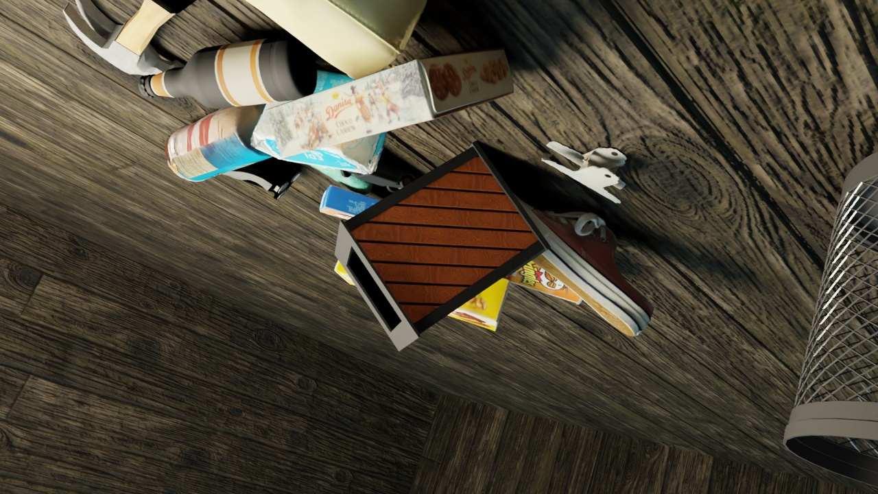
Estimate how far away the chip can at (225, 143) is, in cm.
81.8
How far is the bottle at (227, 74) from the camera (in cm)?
61.9
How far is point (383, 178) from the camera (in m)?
0.771
